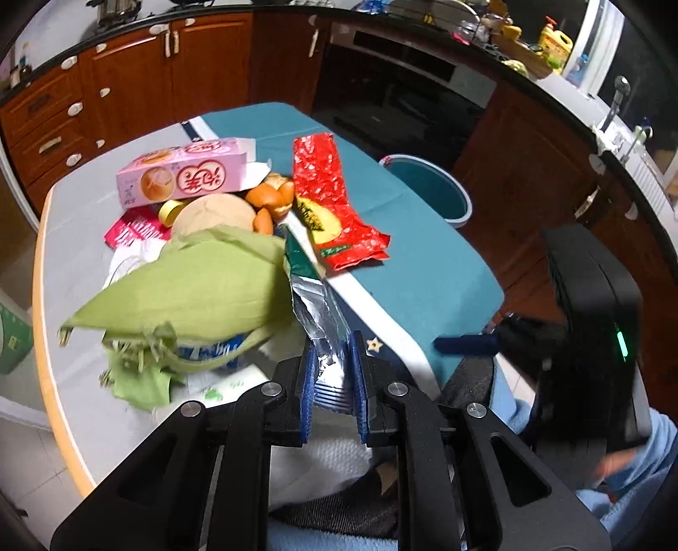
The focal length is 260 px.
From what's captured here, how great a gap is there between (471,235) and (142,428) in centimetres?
85.1

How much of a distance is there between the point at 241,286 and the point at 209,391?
0.235ft

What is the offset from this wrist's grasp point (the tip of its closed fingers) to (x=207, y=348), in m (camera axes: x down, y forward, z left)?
(0.008, 0.007, 0.073)

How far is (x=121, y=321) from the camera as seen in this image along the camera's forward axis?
10.3 cm

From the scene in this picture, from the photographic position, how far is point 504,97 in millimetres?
413

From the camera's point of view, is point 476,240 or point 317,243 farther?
point 476,240

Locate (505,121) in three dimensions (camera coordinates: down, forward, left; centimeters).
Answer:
(-37.8, 44.8, -42.5)

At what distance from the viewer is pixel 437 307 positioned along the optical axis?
284 millimetres

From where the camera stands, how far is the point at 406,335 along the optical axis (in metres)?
0.26

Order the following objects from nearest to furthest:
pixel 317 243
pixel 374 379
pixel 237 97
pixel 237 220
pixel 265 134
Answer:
pixel 374 379 < pixel 237 220 < pixel 317 243 < pixel 265 134 < pixel 237 97

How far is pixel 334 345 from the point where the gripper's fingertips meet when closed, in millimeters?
17

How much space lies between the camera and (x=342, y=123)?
0.84 meters

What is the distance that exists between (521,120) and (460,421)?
68.4 centimetres

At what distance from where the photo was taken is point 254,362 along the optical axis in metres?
0.17

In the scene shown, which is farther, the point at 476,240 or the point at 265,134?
the point at 476,240

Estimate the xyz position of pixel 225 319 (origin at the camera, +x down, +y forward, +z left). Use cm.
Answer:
(2.6, 14.4, 6.3)

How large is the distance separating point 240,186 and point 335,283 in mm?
155

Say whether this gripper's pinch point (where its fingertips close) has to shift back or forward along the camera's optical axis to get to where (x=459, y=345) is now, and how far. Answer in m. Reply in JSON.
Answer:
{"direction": "forward", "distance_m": 0.050}

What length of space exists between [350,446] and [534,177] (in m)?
0.69

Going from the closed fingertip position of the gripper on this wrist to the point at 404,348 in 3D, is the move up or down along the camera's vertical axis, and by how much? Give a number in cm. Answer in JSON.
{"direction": "down", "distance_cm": 3.7}

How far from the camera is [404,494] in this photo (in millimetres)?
42

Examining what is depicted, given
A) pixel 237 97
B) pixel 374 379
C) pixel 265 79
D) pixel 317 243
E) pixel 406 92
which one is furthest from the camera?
pixel 237 97

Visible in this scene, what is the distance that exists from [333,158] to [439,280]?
209 millimetres

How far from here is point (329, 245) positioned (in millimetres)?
284

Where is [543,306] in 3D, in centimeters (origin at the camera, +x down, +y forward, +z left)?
(9.5, 61.0, -65.6)

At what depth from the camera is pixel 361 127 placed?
2.588 ft

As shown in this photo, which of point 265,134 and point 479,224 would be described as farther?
point 479,224
